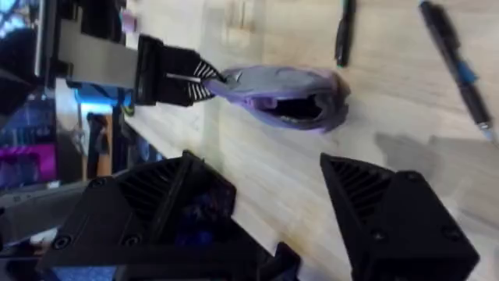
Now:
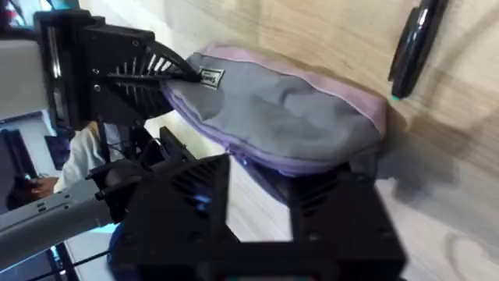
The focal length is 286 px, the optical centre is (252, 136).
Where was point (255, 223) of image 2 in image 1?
[259, 206]
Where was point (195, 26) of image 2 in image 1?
[220, 63]
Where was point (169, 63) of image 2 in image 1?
[208, 68]
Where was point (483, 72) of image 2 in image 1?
[376, 44]
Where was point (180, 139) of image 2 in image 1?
[199, 155]
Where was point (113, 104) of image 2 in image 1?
[171, 90]
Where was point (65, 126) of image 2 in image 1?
[141, 100]
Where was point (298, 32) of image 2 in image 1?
[286, 49]
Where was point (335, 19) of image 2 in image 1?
[306, 36]
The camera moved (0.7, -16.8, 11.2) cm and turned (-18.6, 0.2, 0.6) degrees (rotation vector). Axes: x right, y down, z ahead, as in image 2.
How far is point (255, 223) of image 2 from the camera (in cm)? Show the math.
Same point in image 1: (259, 206)
Lens distortion: small
With the camera's turn undone = (259, 206) rotated by (18.6, -0.2, -0.6) degrees = (258, 112)
Shift in y = 112 - 223 = -111 px
Pixels from centre = 112 - 136 = -24 px
Depth = (focal length · move down - pixels from centre · move ahead) / shift = (286 · (-16.8) - (-24) · 11.2) / (-111) = (-4804.8 - (-268.8)) / (-111) = -4536 / (-111) = 40.9 cm
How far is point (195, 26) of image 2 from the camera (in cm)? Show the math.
Same point in image 1: (220, 63)
Lens distortion: small
With the camera's turn undone = (220, 63) rotated by (18.6, -0.2, -0.6) degrees = (213, -49)
Shift in y = -49 - 26 = -75 px
Pixels from centre = -49 - 136 = -185 px
Depth = (focal length · move down - pixels from centre · move ahead) / shift = (286 · (-16.8) - (-185) · 11.2) / (-75) = (-4804.8 - (-2072)) / (-75) = -2732.8 / (-75) = 36.4 cm
